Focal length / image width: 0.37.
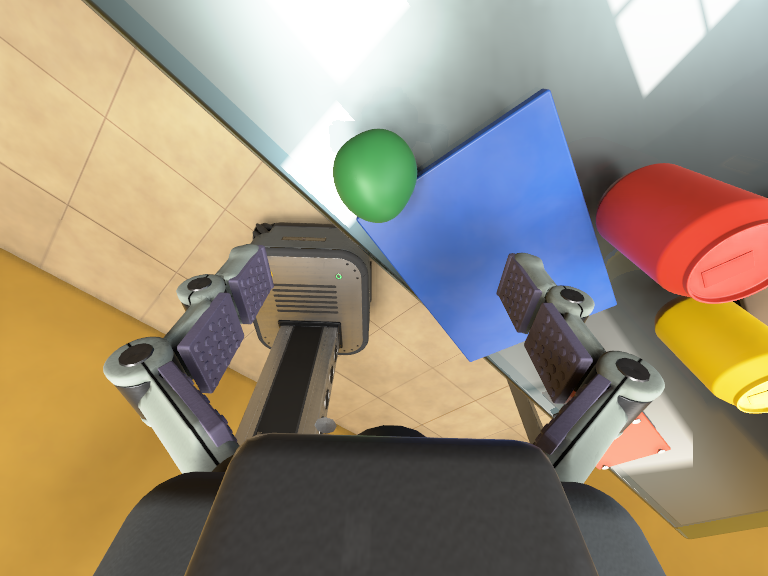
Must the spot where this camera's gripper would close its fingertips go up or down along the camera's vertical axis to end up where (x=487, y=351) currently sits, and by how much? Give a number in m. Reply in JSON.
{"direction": "down", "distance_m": 0.081}

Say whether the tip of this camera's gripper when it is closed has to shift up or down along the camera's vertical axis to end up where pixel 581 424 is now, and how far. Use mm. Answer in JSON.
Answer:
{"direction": "down", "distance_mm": 40}

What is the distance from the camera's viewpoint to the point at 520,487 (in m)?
0.026

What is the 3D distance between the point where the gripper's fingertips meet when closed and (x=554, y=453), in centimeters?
9.3

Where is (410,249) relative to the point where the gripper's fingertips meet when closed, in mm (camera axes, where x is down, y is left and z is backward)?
(-25, -22, -128)

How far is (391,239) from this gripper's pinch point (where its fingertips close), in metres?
0.126

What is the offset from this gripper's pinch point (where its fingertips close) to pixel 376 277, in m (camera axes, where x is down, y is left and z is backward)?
(-0.035, 0.032, -1.112)

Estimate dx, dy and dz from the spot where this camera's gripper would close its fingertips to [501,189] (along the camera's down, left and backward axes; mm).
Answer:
(-67, -90, -94)

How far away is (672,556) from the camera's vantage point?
1.565m

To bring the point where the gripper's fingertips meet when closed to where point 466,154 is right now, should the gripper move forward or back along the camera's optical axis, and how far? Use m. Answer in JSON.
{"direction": "forward", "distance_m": 0.080}

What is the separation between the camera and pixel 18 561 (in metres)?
0.850

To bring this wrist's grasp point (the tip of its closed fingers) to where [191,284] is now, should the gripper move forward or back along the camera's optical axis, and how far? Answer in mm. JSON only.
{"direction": "back", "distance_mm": 34}

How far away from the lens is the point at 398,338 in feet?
4.811

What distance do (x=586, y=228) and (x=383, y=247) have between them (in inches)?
6.71

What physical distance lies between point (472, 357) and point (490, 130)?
9.40 inches

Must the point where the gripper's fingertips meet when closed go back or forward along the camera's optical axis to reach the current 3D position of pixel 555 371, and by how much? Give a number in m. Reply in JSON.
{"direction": "back", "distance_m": 0.043}

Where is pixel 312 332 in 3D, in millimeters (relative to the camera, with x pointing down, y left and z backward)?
(152, 244, -1035)

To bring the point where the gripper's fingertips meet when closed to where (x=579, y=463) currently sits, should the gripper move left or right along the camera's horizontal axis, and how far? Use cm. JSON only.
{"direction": "right", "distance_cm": 4.3}

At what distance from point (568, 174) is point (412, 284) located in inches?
5.96

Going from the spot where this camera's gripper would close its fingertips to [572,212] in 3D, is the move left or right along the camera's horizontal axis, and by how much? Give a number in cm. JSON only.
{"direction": "right", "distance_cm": 15.1}
